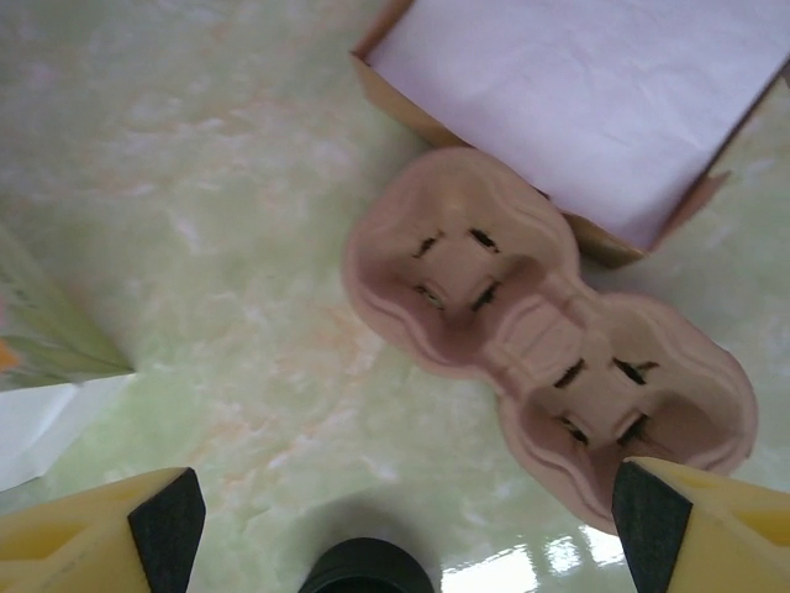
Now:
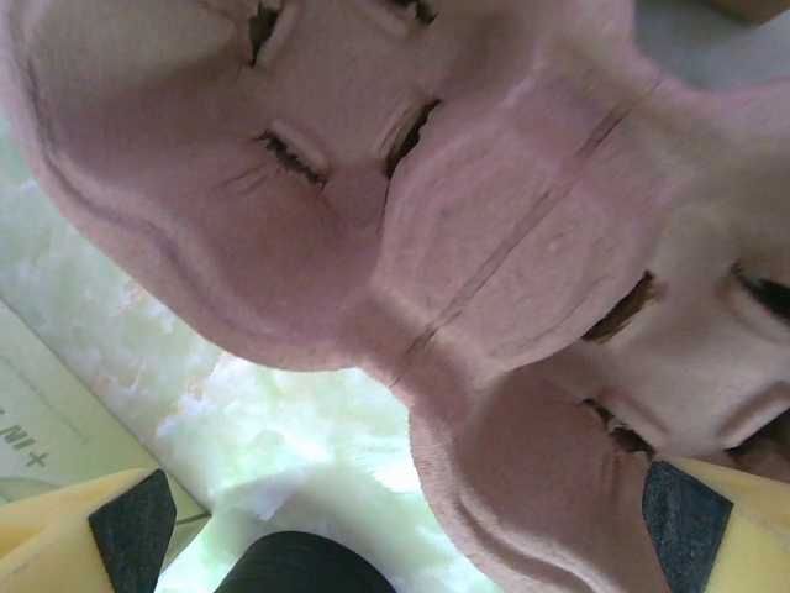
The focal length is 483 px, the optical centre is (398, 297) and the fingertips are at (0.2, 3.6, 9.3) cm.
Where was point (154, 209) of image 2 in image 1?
[400, 310]
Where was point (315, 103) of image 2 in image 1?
[444, 276]
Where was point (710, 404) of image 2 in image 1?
[608, 417]
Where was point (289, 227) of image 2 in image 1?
[439, 325]
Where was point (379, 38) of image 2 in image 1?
[476, 256]
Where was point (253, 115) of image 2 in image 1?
[415, 277]
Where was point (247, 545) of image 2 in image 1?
[321, 552]
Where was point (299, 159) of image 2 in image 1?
[435, 298]
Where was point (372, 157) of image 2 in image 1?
[468, 301]
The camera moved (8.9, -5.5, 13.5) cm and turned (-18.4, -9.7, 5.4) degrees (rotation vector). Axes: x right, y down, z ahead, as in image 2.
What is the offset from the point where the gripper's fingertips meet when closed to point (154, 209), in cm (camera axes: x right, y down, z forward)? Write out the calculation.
In image 1: (400, 310)
Lens distortion: small
With the camera's turn undone = (400, 310) rotated by (18.4, 9.7, -5.4) degrees = (479, 145)
Parallax in x = 479 - 154 = 325 px
Pixels from centre = 479 - 398 = 81 px
Depth = (focal length * move right - pixels from centre * move ahead) / parallax = (483 * 8.9 - 81 * 13.5) / 325 = (4298.7 - 1093.5) / 325 = 3205.2 / 325 = 9.9 cm
Right of the camera = (x - centre x) * depth / focal length = (154 - 398) * 9.9 / 483 = -5.0 cm
Down from the camera = (y - centre y) * depth / focal length = (209 - 297) * 9.9 / 483 = -1.8 cm
Offset = (right, down, depth) - fingertips = (-5.0, -1.8, 9.9) - (0.2, 3.6, 9.3) = (-5.2, -5.4, 0.6) cm
Would closing now pinch that exact spot? no
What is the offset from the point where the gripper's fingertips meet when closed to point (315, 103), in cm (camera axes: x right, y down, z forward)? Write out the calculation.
In image 1: (444, 276)
Lens distortion: small
With the camera's turn undone = (444, 276) rotated by (18.4, 9.7, -5.4) degrees = (525, 100)
Parallax in x = 525 - 315 = 210 px
Pixels from centre = 525 - 398 = 127 px
Depth = (focal length * move right - pixels from centre * move ahead) / parallax = (483 * 8.9 - 127 * 13.5) / 210 = (4298.7 - 1714.5) / 210 = 2584.2 / 210 = 12.3 cm
Right of the camera = (x - centre x) * depth / focal length = (315 - 398) * 12.3 / 483 = -2.1 cm
Down from the camera = (y - centre y) * depth / focal length = (103 - 297) * 12.3 / 483 = -4.9 cm
Offset = (right, down, depth) - fingertips = (-2.1, -4.9, 12.3) - (0.2, 3.6, 9.3) = (-2.3, -8.5, 3.0) cm
Would closing now pinch that exact spot? no
